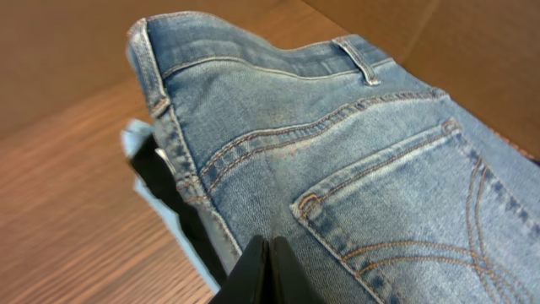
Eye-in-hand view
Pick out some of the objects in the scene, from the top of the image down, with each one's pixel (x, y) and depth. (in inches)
- cardboard box: [485, 53], 8.1 in
- cardboard box: [57, 54], 8.3 in
- light blue fabric: [132, 138], 7.6 in

